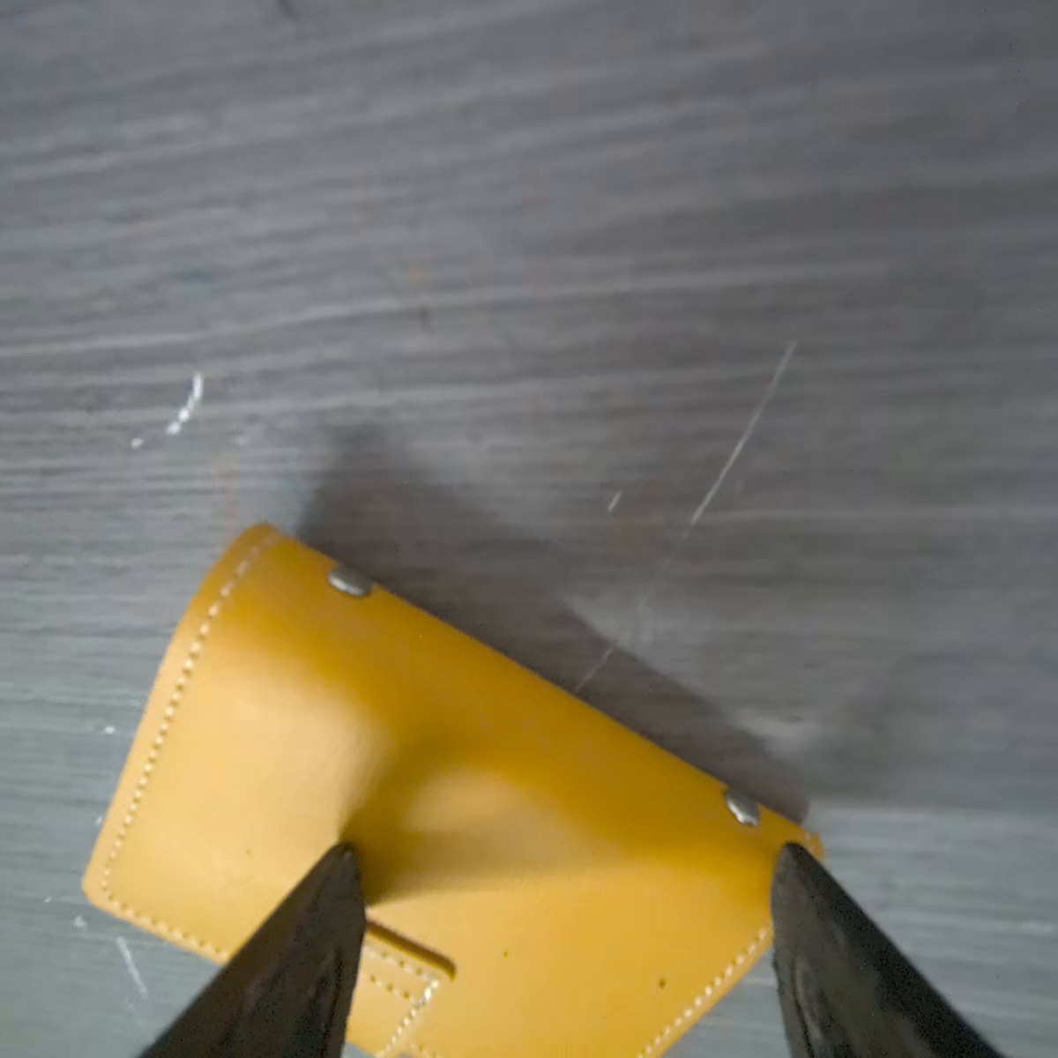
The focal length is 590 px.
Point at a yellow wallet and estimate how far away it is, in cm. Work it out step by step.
Position in the image: (568, 868)
Endpoints: (151, 697), (709, 1007)
Size in pixels = √((709 - 151)² + (1007 - 697)²) = 638 px
Actual size ≈ 10.0 cm
Distance = focal length · actual size / size in pixels = 590 · 10.0 / 638 = 9.2 cm
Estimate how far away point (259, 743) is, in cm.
9.0
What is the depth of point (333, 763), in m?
0.090
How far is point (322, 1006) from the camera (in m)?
0.082
